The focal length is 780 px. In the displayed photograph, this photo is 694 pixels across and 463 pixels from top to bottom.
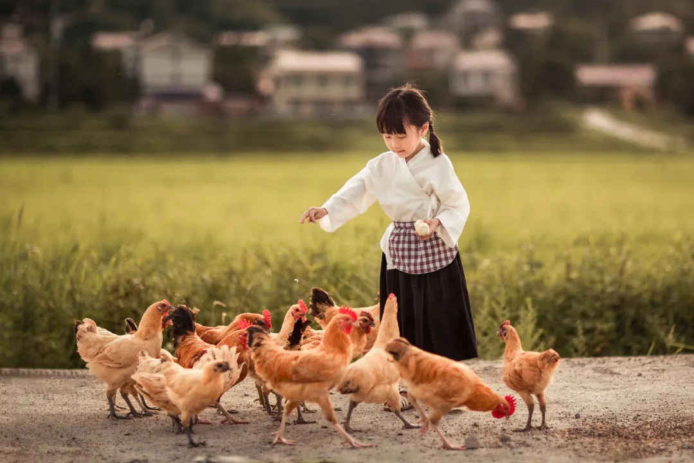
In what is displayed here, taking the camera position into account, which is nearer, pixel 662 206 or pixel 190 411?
pixel 190 411

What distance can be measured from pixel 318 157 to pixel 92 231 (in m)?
25.5

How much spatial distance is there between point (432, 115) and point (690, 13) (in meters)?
45.6

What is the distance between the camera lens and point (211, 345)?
448 centimetres

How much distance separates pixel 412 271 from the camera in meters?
4.50

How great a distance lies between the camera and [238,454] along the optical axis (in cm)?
382

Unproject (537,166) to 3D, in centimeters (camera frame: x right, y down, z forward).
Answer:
(795, -269, 3259)

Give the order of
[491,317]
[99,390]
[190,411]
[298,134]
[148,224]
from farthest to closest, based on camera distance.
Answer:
[298,134] > [148,224] > [491,317] > [99,390] > [190,411]

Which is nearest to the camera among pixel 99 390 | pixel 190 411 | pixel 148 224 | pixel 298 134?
pixel 190 411

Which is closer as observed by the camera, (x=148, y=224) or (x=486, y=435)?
(x=486, y=435)

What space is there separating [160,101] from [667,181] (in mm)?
27663

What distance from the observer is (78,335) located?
14.8 ft

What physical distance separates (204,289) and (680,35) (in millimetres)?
42693

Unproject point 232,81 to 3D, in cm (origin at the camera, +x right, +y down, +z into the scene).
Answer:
(-625, -818, 4256)

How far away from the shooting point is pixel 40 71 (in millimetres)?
38500

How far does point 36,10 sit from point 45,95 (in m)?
4.07

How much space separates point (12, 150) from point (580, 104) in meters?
28.6

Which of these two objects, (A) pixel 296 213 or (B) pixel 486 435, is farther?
(A) pixel 296 213

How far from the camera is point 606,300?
6727mm

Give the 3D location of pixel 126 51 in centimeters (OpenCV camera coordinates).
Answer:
(-1117, -912, 3953)

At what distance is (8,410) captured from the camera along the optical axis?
180 inches

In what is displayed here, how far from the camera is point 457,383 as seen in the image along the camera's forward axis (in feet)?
12.5

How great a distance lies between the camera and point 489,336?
6238 millimetres
